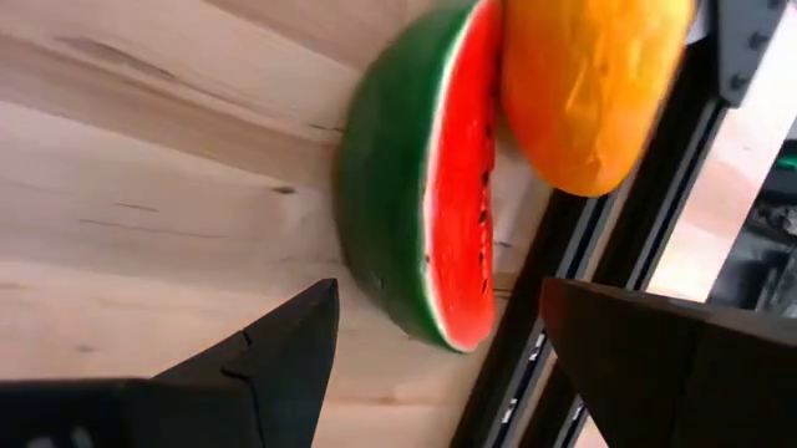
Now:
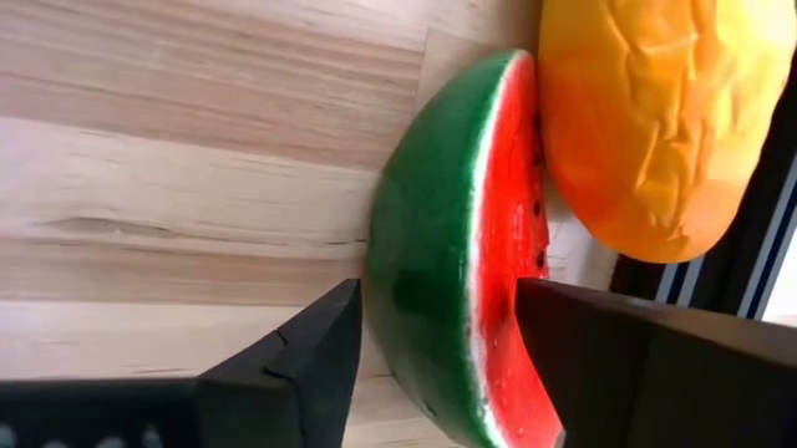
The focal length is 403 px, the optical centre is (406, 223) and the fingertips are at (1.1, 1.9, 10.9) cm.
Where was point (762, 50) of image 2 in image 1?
[665, 13]
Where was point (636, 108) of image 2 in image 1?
[573, 43]
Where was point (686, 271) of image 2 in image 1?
[605, 202]
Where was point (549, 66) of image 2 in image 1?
[514, 4]
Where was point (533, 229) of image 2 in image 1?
[483, 149]
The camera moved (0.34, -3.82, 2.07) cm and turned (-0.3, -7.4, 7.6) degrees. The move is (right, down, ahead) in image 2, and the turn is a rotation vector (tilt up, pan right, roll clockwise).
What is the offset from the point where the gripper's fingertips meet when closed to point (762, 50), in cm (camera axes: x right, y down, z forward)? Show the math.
In image 1: (665, 13)
Lens distortion: small
Without the rotation = (665, 13) rotated by (0.3, 7.4, -7.6) degrees = (712, -49)
Shift in y = -49 - 50 = -99 px
Pixels from centre = -49 - 223 = -272 px
Depth = (focal length · move down - pixels from centre · move ahead) / shift = (403 · (-3.82) - (-272) · 2.07) / (-99) = (-1539.46 - (-563.04)) / (-99) = -976.42 / (-99) = 9.9 cm
Right of the camera = (x - centre x) · depth / focal length = (762 - 406) · 9.9 / 403 = 8.7 cm
Down from the camera = (y - centre y) · depth / focal length = (50 - 223) · 9.9 / 403 = -4.2 cm
Offset = (right, down, depth) - fingertips = (8.7, -4.2, 9.9) - (1.1, 1.9, 10.9) = (7.6, -6.1, -1.0) cm
Between the fingers? no
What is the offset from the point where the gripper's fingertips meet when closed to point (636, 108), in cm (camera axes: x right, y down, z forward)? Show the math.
In image 1: (573, 43)
Lens distortion: small
Without the rotation = (573, 43) rotated by (0.3, 7.4, -7.6) degrees = (610, 4)
Shift in y = 4 - 108 = -104 px
Pixels from centre = 4 - 223 = -219 px
Depth = (focal length · move down - pixels from centre · move ahead) / shift = (403 · (-3.82) - (-219) · 2.07) / (-104) = (-1539.46 - (-453.33)) / (-104) = -1086.13 / (-104) = 10.4 cm
Right of the camera = (x - centre x) · depth / focal length = (636 - 406) · 10.4 / 403 = 5.9 cm
Down from the camera = (y - centre y) · depth / focal length = (108 - 223) · 10.4 / 403 = -3.0 cm
Offset = (right, down, depth) - fingertips = (5.9, -3.0, 10.4) - (1.1, 1.9, 10.9) = (4.8, -4.9, -0.5) cm
Between the fingers? no
